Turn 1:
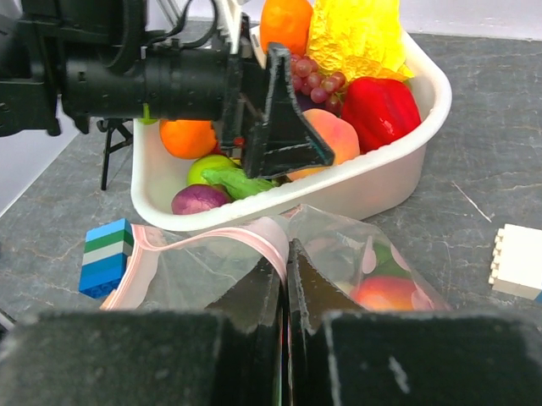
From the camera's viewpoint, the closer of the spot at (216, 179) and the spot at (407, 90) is the spot at (407, 90).
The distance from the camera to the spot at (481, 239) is 39.7 cm.
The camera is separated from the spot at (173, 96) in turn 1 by 26.9 cm.
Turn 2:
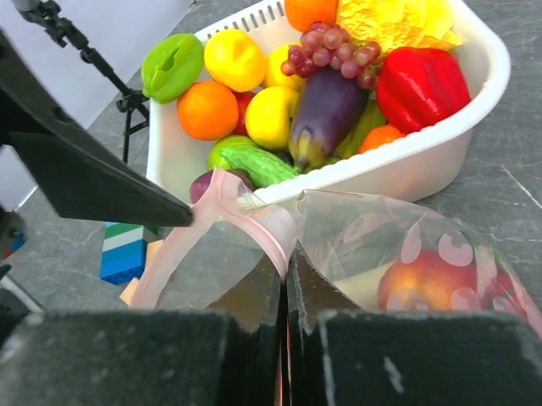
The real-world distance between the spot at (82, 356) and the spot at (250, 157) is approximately 36.7 cm.
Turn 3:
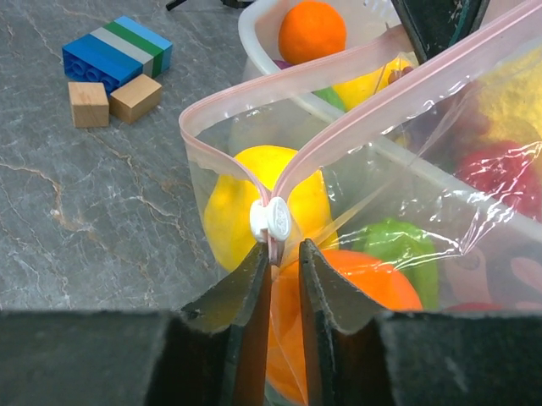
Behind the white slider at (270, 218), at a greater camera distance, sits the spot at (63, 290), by 13.8 cm.
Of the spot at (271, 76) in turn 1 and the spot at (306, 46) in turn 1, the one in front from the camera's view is the spot at (271, 76) in turn 1.
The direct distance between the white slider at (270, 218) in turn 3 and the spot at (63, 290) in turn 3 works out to 21.0 cm.
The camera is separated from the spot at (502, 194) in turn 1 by 41.7 cm.
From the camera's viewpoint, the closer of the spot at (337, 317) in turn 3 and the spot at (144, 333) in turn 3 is the spot at (144, 333) in turn 3.
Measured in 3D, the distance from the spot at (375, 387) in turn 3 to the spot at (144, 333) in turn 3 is 2.3 cm.
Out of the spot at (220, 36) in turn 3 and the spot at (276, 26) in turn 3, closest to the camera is the spot at (276, 26) in turn 3.
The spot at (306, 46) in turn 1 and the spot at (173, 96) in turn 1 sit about 22.7 cm from each other.
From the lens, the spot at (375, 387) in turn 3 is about 3.5 cm away.
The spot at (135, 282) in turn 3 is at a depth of 28.8 cm.
